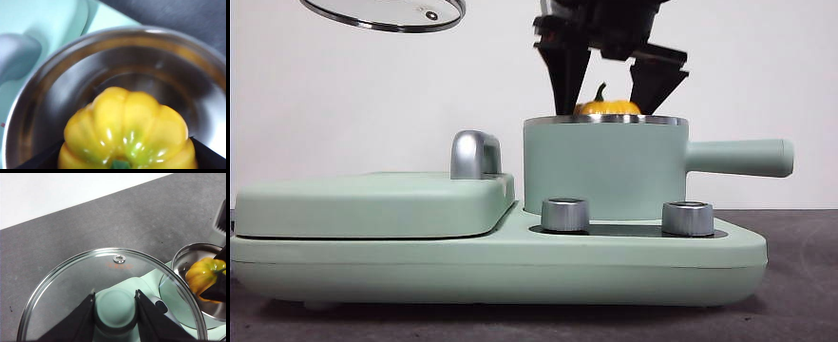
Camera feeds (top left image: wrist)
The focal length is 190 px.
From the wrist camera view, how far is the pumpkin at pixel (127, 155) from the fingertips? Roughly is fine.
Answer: Looks like 3 centimeters.
